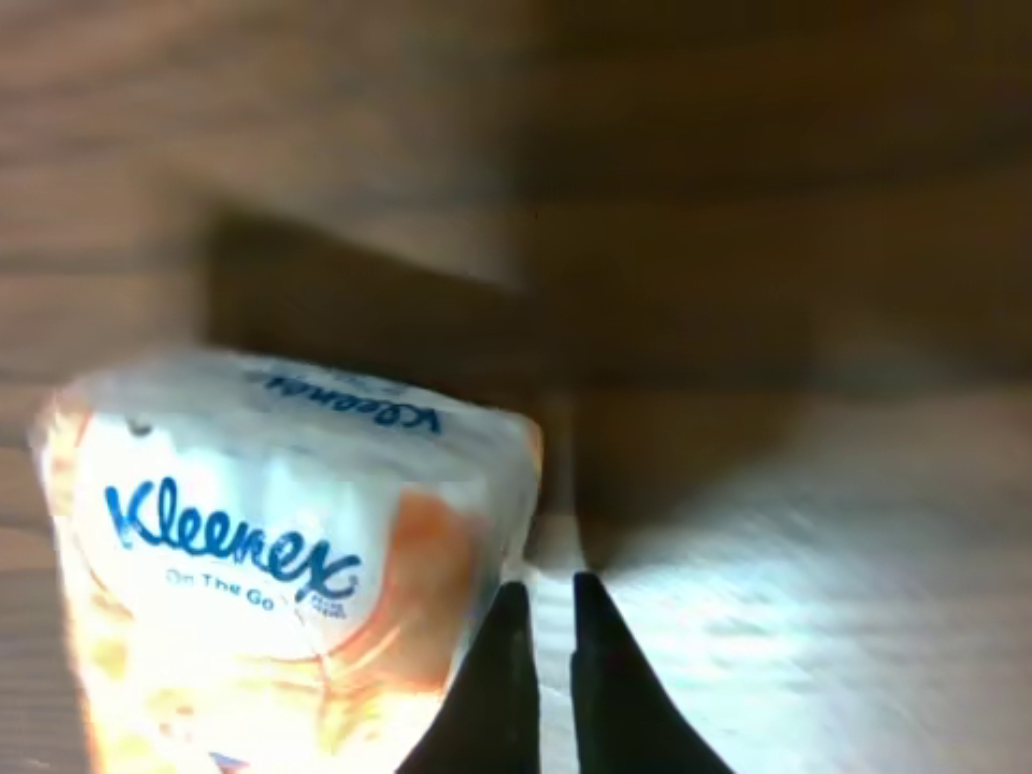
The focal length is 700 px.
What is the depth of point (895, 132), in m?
0.073
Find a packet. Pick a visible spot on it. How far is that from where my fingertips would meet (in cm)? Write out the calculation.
Where the fingertips would meet: pixel (529, 639), depth ≈ 9.5 cm
Packet: pixel (291, 502), depth ≈ 8.0 cm
Forward = object depth − fingertip depth = 8.0 − 9.5 = -1.5 cm
Right of the fingertips ≈ -2.7 cm
Down from the fingertips ≈ -2.1 cm
Total distance = √(forward² + right² + down²) = √((-1.5)² + (-2.7)² + (-2.1)²) = 3.7 cm
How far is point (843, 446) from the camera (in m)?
0.087
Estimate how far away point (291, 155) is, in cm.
8.9
